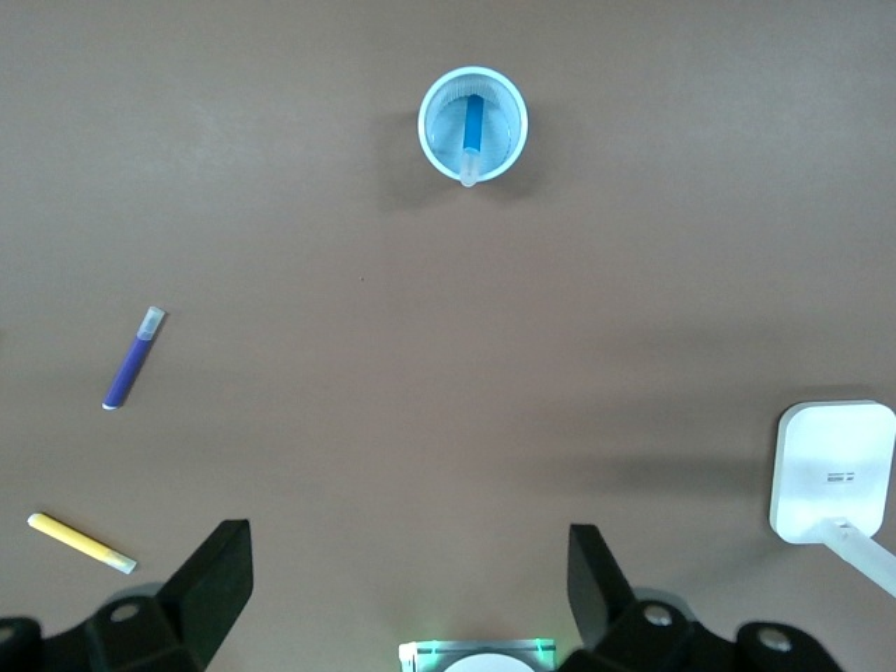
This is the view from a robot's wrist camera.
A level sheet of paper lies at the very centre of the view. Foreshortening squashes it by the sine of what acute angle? Approximately 76°
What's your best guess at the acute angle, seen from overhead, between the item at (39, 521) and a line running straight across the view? Approximately 33°
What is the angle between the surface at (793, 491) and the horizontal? Approximately 3°
